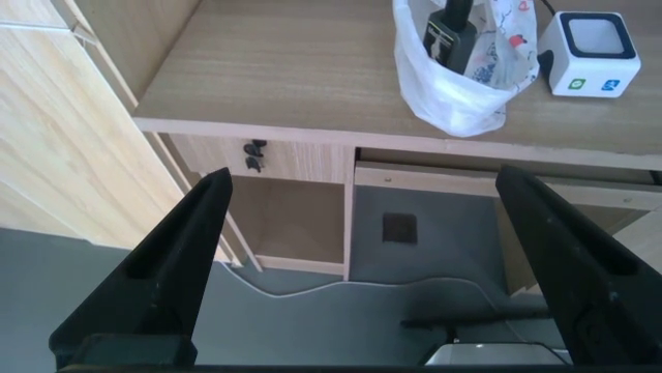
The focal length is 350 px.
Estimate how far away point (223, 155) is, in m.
0.560
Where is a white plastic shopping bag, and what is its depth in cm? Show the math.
Location: (456, 102)
Edge pixels: (397, 68), (538, 68)
Apparent span = 538 - 397 = 141 px
True span: about 17.6 cm
Depth = focal length * true span / apparent span = 350 * 17.6 / 141 = 43.7 cm
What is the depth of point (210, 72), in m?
0.539
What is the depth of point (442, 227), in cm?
118.8
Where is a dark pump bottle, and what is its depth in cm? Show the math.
Location: (449, 40)
Edge pixels: (428, 24), (475, 40)
Apparent span = sqrt((475 - 428)^2 + (40 - 24)^2) = 50 px
True span: about 6.3 cm
Depth = focal length * true span / apparent span = 350 * 6.3 / 50 = 44.1 cm
